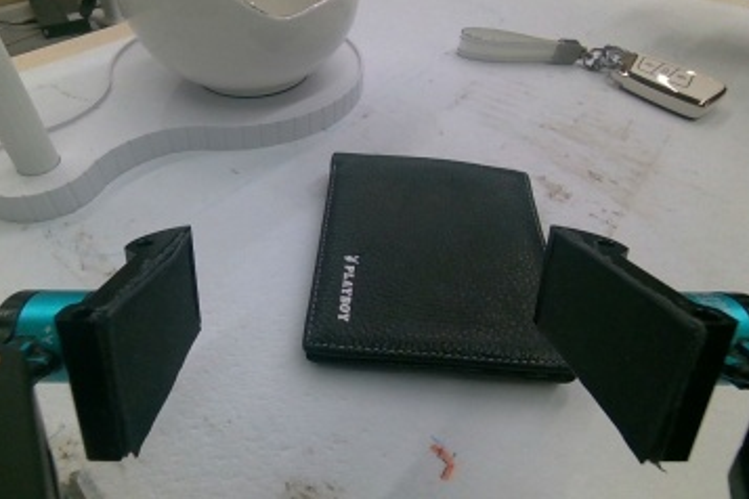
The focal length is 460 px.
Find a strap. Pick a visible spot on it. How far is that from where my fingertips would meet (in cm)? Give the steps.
Where the fingertips would meet: at (366, 277), depth: about 11.4 cm
Strap: at (491, 45), depth: about 34.7 cm
Forward = object depth - fingertip depth = 34.7 - 11.4 = 23.3 cm
Right of the fingertips: about 11.6 cm
Down from the fingertips: about -16.3 cm
Total distance = sqrt(forward^2 + right^2 + down^2) = sqrt(23.3^2 + 11.6^2 + (-16.3)^2) = 30.7 cm
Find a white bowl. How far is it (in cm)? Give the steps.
Position in the image: (244, 42)
Opposite edges: (145, 46), (336, 46)
Size in the image = 336 - 145 = 191 px
Physical size: about 10.4 cm
Distance = focal length * physical size / size in the image = 460 * 10.4 / 191 = 25.0 cm
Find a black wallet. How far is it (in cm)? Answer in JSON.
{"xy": [431, 250], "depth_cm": 19.6}
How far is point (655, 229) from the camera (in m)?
0.23
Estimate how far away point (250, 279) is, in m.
0.20
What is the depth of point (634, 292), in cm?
7.7
